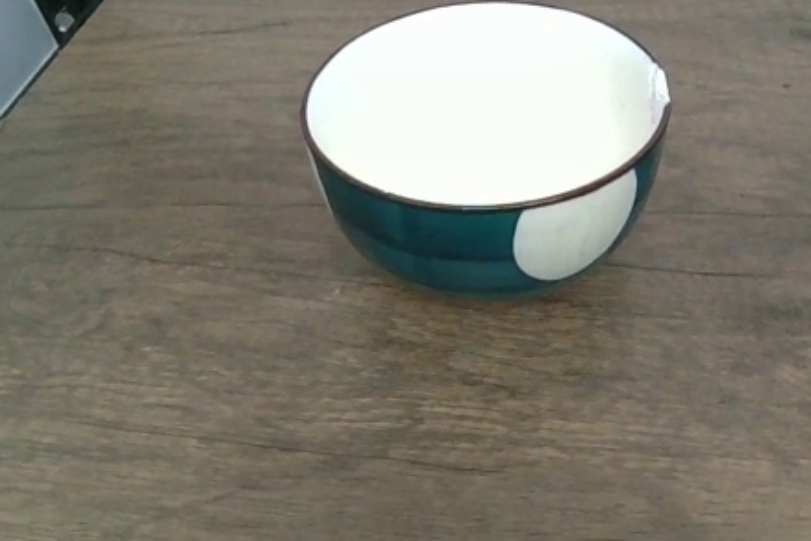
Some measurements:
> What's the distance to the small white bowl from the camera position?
about 27.3 cm
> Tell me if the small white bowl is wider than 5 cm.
yes
